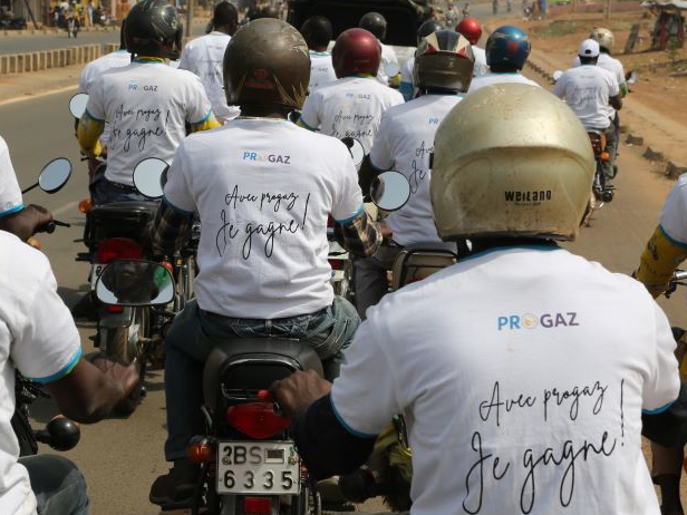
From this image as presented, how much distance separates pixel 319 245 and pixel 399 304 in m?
2.05

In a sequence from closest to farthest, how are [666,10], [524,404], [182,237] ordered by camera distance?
[524,404] < [182,237] < [666,10]

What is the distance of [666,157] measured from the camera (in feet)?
64.1

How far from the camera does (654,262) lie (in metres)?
4.93

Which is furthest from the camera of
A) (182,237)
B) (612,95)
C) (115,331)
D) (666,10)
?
(666,10)

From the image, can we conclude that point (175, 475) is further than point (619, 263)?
No

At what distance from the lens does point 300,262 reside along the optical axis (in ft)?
15.3

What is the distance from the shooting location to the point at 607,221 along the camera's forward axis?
14.3 meters

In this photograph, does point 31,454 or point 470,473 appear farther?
point 31,454

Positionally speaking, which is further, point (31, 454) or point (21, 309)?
point (31, 454)

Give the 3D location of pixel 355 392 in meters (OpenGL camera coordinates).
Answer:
(0.02, -0.27, -2.78)

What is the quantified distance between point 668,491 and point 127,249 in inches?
122

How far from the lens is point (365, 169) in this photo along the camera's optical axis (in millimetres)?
7091

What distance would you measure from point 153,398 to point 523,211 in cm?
492

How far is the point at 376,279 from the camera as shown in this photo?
698cm

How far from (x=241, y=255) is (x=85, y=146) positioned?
3839 mm

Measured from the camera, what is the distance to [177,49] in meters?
7.96

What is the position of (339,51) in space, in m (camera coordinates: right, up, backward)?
(-0.03, 1.30, -8.79)

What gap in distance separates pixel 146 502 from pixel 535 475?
3.48 m

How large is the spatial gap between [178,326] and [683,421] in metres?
2.08

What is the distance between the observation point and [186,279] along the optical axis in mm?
7729

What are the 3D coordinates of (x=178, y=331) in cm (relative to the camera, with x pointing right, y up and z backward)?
(-56, -25, -473)

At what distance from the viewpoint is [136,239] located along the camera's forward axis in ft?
23.0
